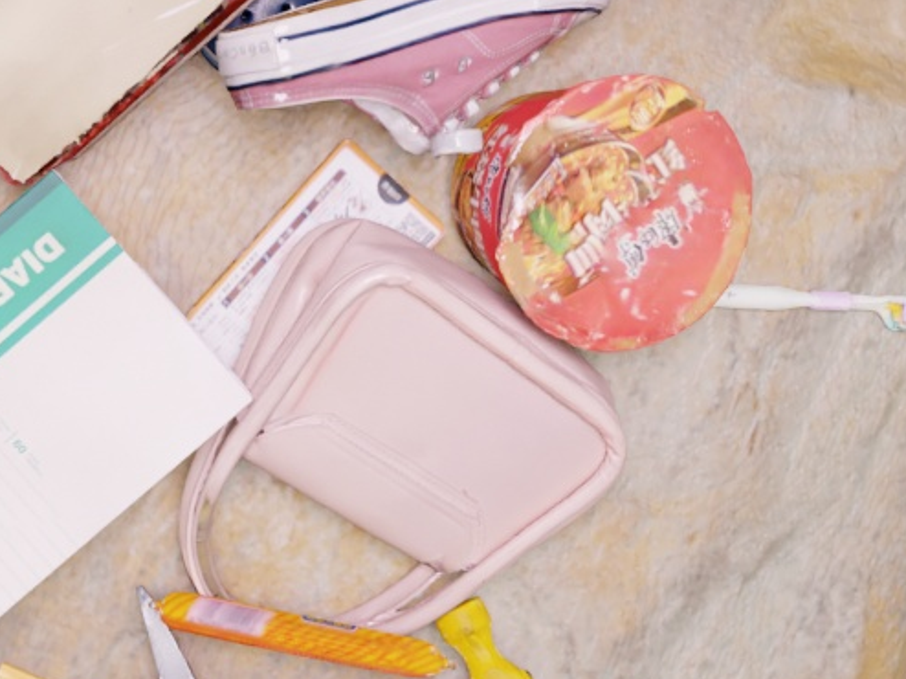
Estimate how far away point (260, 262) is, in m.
0.898
